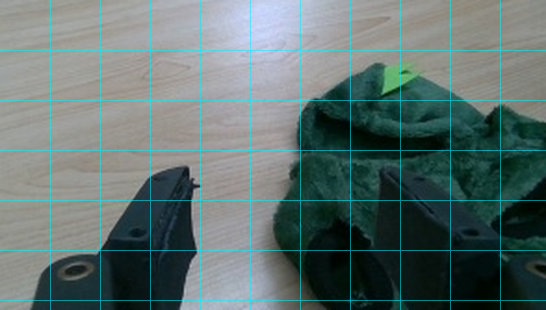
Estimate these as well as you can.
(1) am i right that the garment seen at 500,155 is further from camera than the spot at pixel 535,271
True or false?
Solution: True.
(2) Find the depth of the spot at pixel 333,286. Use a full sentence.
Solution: The picture puts the spot at pixel 333,286 at a depth of 152 mm.
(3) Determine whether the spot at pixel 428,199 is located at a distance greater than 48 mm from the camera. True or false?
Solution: True.
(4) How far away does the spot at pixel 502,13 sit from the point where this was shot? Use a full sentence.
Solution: Along the camera's viewing axis, the spot at pixel 502,13 is 364 mm out.
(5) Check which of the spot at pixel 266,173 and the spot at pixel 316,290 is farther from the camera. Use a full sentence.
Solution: Depth comparison of the spot at pixel 266,173 and the spot at pixel 316,290: the farther is the spot at pixel 266,173.
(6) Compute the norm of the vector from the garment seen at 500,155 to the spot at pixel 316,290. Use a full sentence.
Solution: Between the garment seen at 500,155 and the spot at pixel 316,290, the distance is 132 mm.
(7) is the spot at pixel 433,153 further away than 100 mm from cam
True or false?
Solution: True.
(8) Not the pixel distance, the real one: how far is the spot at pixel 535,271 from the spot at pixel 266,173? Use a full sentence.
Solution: The Euclidean distance from the spot at pixel 535,271 to the spot at pixel 266,173 measures 164 mm.
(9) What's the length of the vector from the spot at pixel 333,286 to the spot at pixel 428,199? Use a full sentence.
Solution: Taking depth into account, the spot at pixel 333,286 and the spot at pixel 428,199 are 80 mm apart.
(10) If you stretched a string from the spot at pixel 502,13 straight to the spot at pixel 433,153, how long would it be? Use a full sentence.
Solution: The spot at pixel 502,13 and the spot at pixel 433,153 are 209 mm apart.
